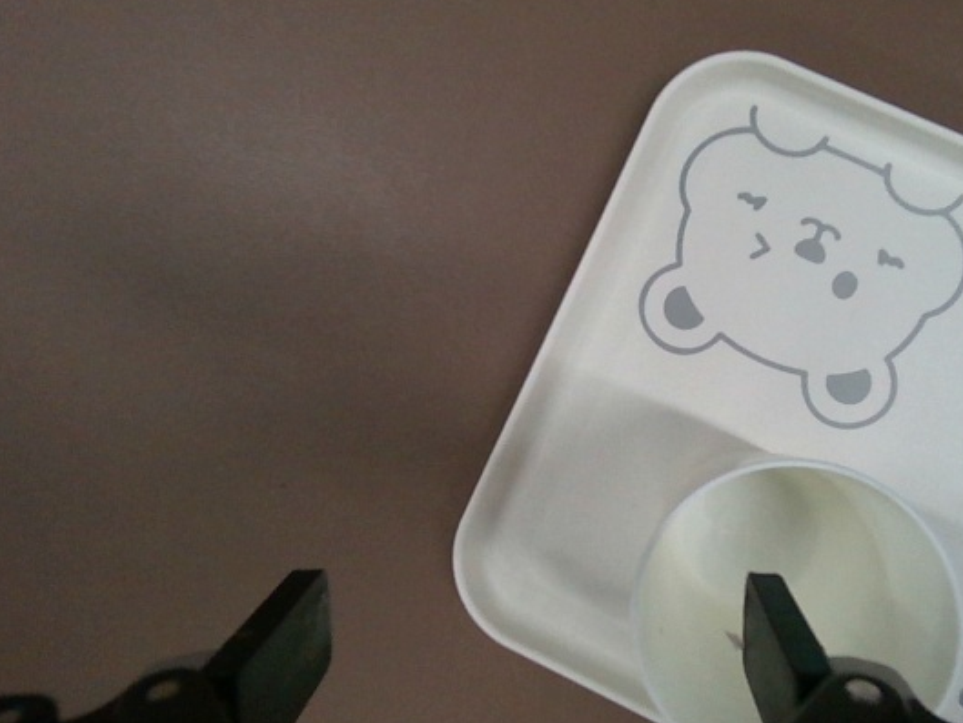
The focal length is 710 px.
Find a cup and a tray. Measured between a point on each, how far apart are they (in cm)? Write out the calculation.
Cup: at (869, 574), depth ~ 22.3 cm
Tray: at (823, 277), depth ~ 24.2 cm
Gap across the image ~ 9.6 cm
Depth gap = 24.2 - 22.3 = 1.9 cm
Distance = sqrt(gap across the image**2 + depth gap**2) = sqrt(9.6**2 + 1.9**2) = 9.8 cm
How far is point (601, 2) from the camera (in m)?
0.254
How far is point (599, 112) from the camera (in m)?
0.254
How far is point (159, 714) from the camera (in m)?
0.099
